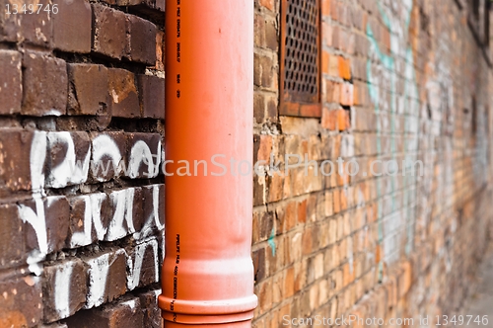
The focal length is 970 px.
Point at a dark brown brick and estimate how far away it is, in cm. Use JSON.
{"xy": [43, 85], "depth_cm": 108.7}
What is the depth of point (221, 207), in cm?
121.1
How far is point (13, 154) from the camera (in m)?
1.05
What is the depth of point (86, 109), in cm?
115.5
